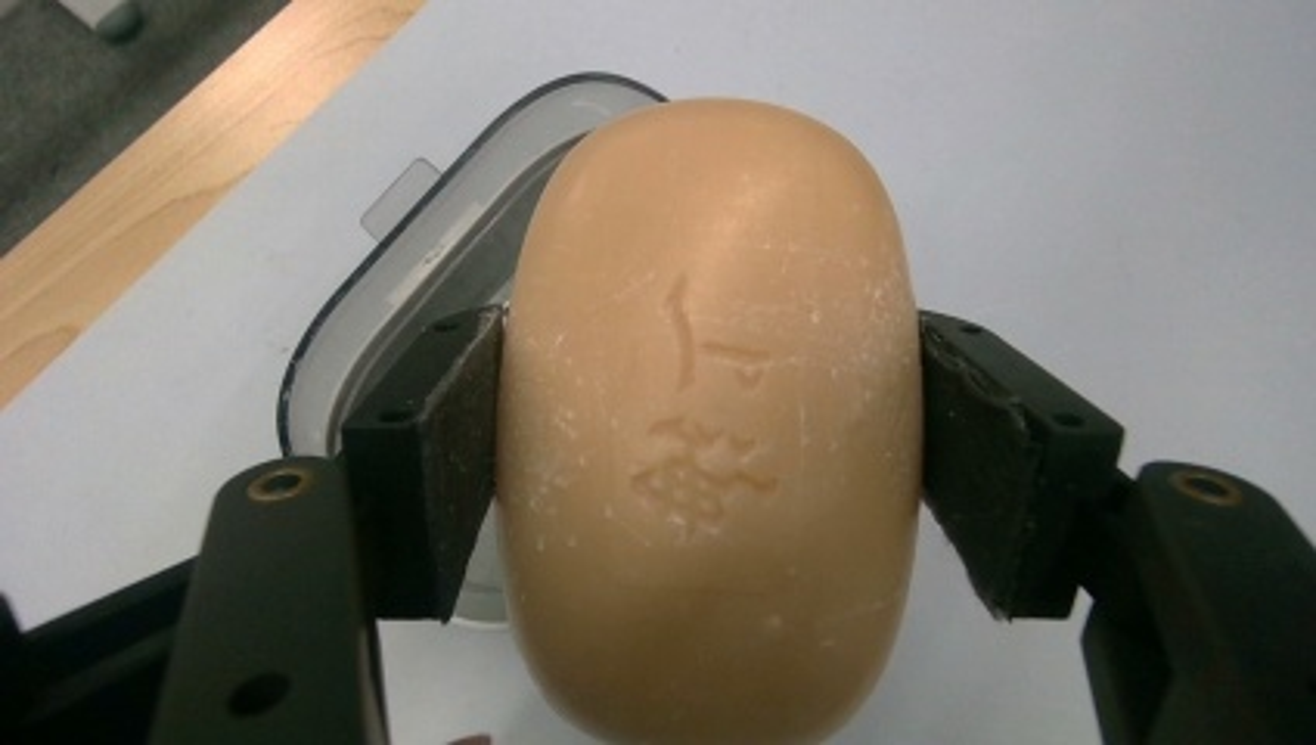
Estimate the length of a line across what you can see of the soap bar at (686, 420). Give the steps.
True size: about 5.8 cm
Edge pixels: (501, 420), (920, 420)
Size in pixels = 920 - 501 = 419 px
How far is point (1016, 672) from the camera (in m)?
0.176
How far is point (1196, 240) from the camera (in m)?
0.205
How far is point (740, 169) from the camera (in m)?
0.093
